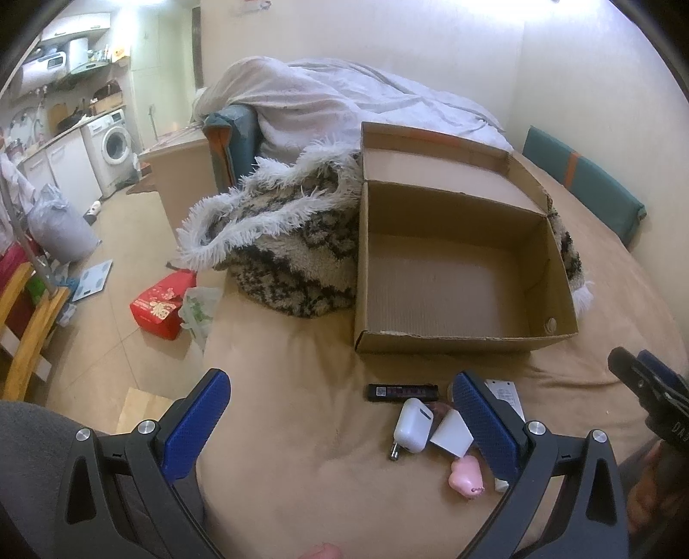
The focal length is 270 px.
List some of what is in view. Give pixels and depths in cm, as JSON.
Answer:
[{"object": "fuzzy black-and-white blanket", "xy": [280, 241], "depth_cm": 32.9}, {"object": "red box", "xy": [162, 308], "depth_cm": 78.3}, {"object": "black bar", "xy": [403, 392], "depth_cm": 27.4}]

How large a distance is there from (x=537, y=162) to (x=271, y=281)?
64.98 inches

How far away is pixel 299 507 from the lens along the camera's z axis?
0.192 metres

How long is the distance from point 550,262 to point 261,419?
0.429 metres

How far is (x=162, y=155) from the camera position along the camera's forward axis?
63.6cm

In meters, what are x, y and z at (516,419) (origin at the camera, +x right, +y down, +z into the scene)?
(0.058, 0.042, 0.067)

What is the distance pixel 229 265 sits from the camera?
357 mm

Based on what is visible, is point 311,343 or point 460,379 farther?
point 311,343

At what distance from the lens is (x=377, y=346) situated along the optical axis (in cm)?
28.8

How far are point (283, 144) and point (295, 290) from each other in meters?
0.355

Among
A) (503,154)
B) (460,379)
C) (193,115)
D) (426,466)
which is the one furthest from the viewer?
(193,115)

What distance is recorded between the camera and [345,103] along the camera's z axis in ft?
1.583

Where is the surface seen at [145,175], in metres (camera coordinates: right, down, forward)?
(-1.997, -1.181, 1.941)

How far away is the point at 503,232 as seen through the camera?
343 millimetres

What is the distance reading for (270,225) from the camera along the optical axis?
0.329m

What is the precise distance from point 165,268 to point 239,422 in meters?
1.119

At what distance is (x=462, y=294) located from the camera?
356 millimetres

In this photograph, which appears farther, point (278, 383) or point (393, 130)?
point (393, 130)
